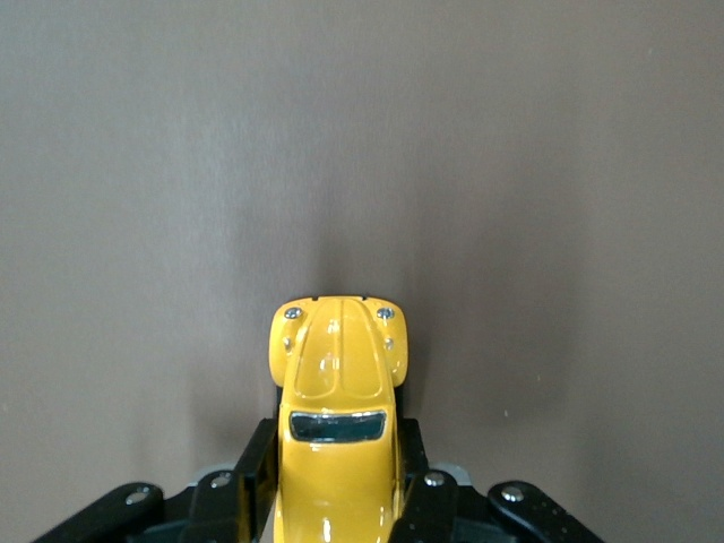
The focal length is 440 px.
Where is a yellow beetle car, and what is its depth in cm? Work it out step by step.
Pixel: (337, 347)
Opposite edges: (278, 419), (396, 419)
Span in the image = 396 - 278 = 118 px
Physical span ≈ 3.5 cm
Depth = focal length * physical span / span in the image = 440 * 3.5 / 118 = 13.1 cm
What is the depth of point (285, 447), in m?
0.128
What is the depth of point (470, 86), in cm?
16.1
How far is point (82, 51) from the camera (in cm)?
15.2
